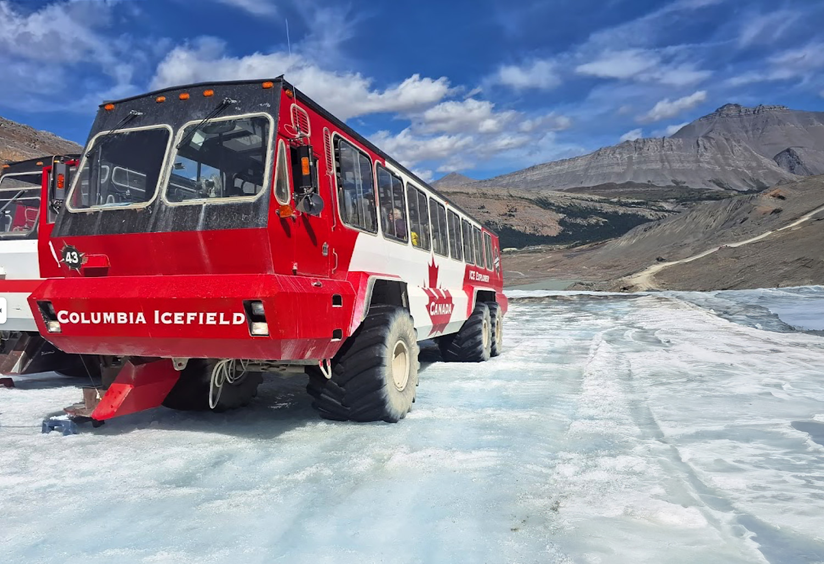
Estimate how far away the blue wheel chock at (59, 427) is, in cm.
449.6
